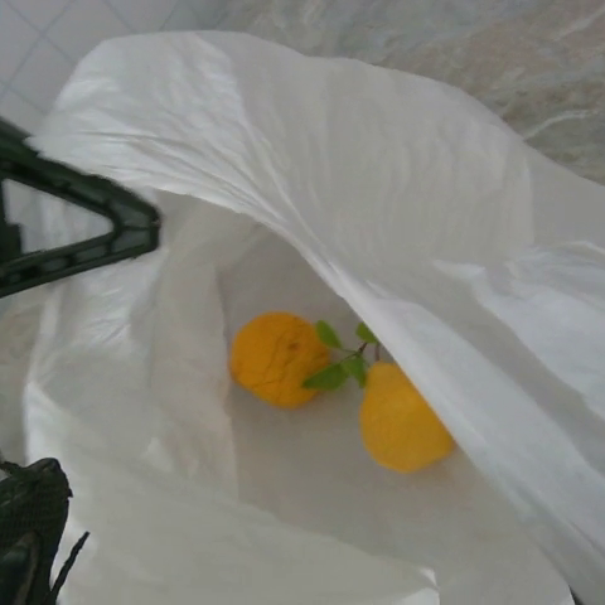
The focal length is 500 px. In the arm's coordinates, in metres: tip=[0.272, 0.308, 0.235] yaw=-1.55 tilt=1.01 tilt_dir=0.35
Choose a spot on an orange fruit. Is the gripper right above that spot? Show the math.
Orange fruit: pixel (276, 352)
Where the gripper would land: (497, 530)
Gap right in the picture ≈ -0.113 m
Gap up in the picture ≈ 0.110 m
Picture right, in the arm's axes = (cos(yaw), sin(yaw)) = (cos(-1.55), sin(-1.55)) = (0.021, -1.000)
Picture up, in the arm's axes = (-sin(yaw), cos(yaw)) = (1.000, 0.021)
Move = gap right × picture right + gap up × picture up = -0.113 × (0.021, -1.000) + 0.110 × (1.000, 0.021) = (0.108, 0.115) m
Target = tip + move = (0.272, 0.308) + (0.108, 0.115) = (0.380, 0.423) m
Length of the move = √(0.108² + 0.115²) = 0.158 m
Lined up (within 0.02 m)? 0.158 ≥ 0.02, so no
